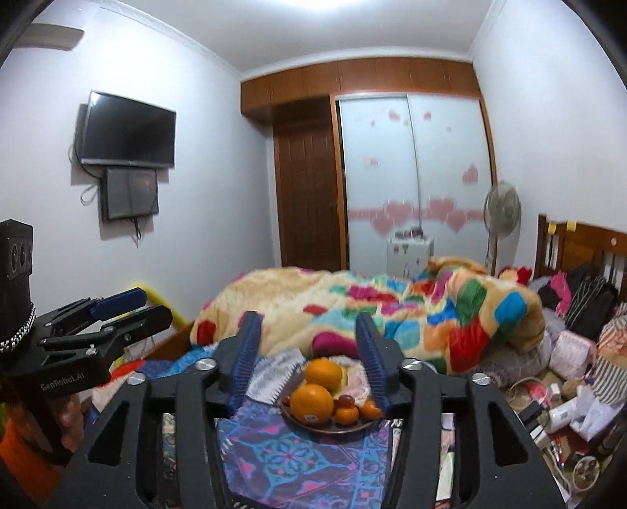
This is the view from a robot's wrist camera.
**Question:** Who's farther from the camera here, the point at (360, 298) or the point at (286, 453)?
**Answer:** The point at (360, 298)

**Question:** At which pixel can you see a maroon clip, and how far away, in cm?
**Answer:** The camera can't see the maroon clip from here.

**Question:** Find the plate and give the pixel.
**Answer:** (333, 429)

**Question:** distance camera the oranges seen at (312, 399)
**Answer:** 31.0 cm

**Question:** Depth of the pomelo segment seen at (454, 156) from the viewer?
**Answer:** I don't see a pomelo segment.

